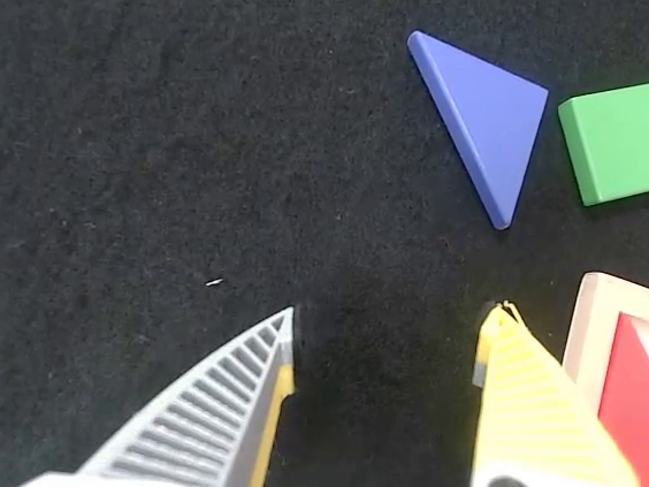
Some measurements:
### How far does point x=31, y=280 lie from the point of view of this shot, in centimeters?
Maybe 13.8 centimeters.

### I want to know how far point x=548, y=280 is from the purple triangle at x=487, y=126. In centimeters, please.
Estimated: 5.2 centimeters.

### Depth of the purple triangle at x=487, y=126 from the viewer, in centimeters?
Approximately 16.4 centimeters.

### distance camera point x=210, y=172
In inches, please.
Approximately 5.9 inches.

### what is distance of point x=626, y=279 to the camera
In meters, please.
I'd say 0.172 meters.

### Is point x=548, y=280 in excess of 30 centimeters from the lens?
no

